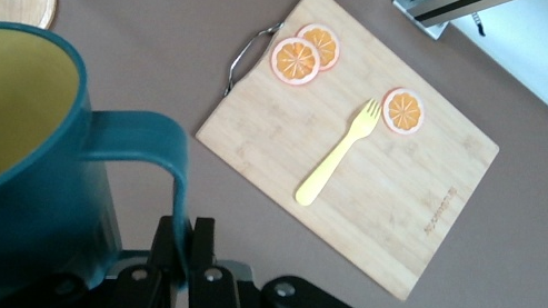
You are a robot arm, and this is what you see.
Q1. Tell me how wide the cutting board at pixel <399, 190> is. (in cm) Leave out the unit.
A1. 32.4

